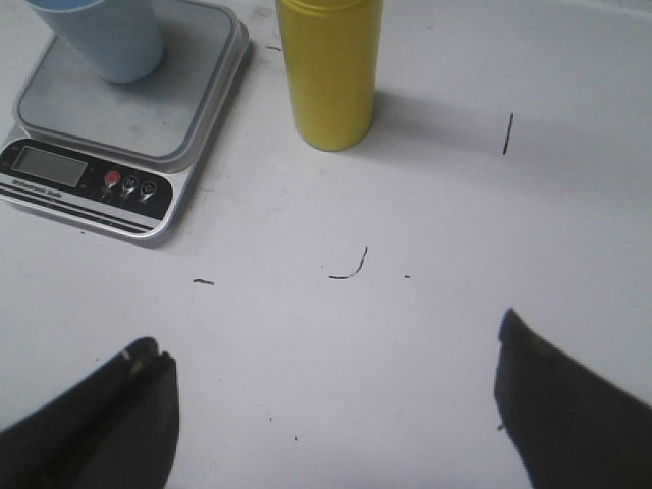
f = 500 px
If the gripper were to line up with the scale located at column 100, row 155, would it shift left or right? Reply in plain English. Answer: In this image, the scale sits on the gripper's left.
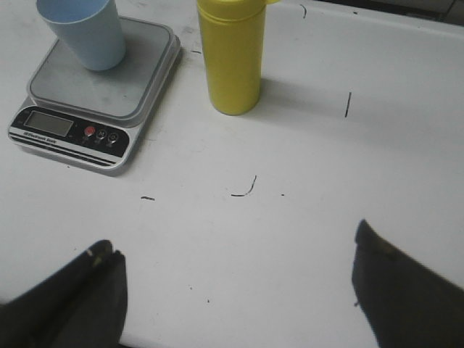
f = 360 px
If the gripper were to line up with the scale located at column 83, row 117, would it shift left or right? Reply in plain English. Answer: In this image, the scale sits on the gripper's left.
